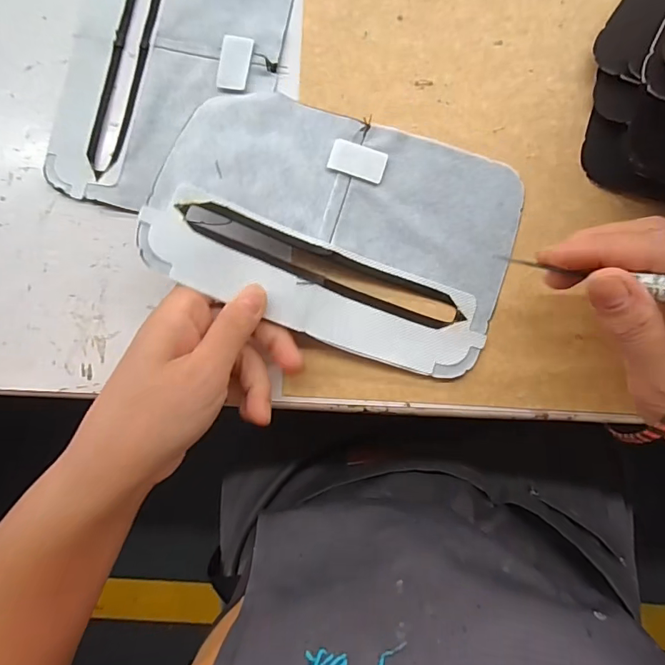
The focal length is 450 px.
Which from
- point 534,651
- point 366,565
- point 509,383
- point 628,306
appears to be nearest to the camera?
point 628,306

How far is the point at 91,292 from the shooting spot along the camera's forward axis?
282 mm

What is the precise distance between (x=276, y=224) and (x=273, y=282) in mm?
33

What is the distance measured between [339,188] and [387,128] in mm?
47

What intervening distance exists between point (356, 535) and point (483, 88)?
0.267 metres

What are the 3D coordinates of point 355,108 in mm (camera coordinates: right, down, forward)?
(14, -135, 263)

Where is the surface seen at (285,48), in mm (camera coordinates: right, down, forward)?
(-28, -174, 266)

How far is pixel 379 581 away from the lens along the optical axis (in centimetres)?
22.2

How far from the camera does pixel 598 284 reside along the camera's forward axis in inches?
6.63

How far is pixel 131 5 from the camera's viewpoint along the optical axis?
0.902 ft

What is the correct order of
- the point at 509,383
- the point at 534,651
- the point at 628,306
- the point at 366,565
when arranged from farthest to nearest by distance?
the point at 509,383, the point at 366,565, the point at 534,651, the point at 628,306

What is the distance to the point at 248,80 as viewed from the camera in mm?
267

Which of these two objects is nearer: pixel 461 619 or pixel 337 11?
pixel 461 619

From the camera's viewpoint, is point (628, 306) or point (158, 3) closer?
point (628, 306)

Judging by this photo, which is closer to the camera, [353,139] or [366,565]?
[366,565]

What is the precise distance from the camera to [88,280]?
281 mm

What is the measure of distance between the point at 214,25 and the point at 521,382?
28.3cm

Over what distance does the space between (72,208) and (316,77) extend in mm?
169

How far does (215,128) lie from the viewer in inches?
9.81

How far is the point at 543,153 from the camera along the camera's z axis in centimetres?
25.5

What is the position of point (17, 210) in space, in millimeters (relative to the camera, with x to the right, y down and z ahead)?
(-195, -77, 285)

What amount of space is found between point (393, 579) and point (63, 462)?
0.523 feet

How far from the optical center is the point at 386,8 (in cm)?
26.2
